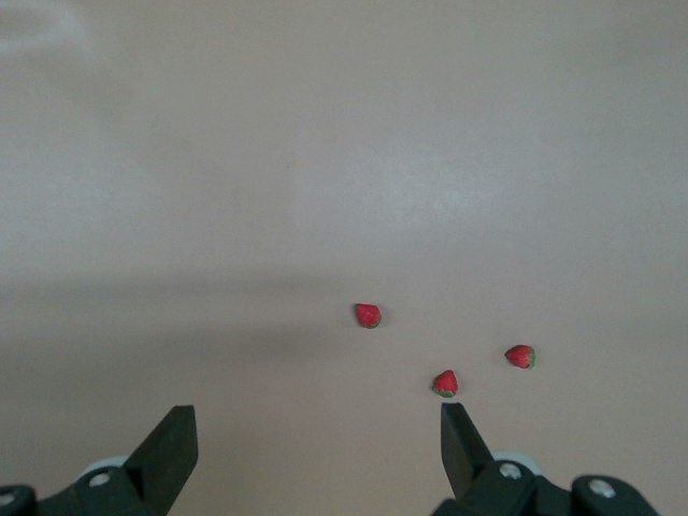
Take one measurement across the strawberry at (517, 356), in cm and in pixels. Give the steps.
True size ≈ 3.9 cm
Edges: (505, 356), (534, 356)
Apparent size = 534 - 505 = 29 px
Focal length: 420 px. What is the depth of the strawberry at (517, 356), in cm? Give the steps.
Distance = focal length · true size / apparent size = 420 · 3.9 / 29 = 56.5 cm
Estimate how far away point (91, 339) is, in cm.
60.0
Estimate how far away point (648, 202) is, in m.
0.569
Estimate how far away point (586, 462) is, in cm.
60.7
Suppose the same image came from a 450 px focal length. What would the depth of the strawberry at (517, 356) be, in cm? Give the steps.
Distance = focal length · true size / apparent size = 450 · 3.9 / 29 = 60.5 cm
